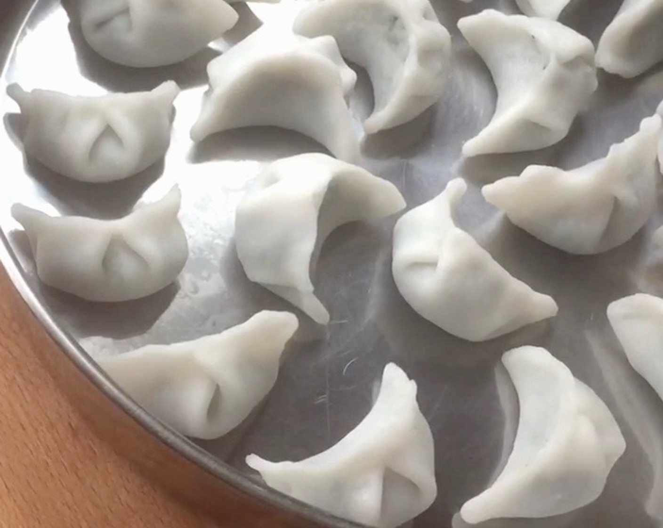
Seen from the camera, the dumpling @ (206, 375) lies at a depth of 21 inches.
